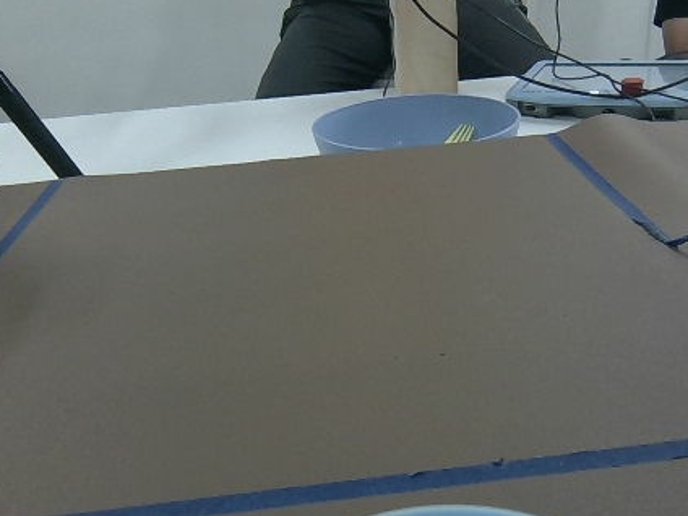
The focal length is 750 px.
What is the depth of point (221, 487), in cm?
27.8
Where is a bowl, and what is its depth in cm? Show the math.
Location: (393, 120)
Endpoints: (312, 129), (516, 111)
Span in the image = sqrt((516 - 312)^2 + (129 - 111)^2) = 205 px
True span: about 19.6 cm
Depth = focal length * true span / span in the image = 750 * 19.6 / 205 = 71.7 cm
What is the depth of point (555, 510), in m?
0.258
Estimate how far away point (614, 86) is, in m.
0.995
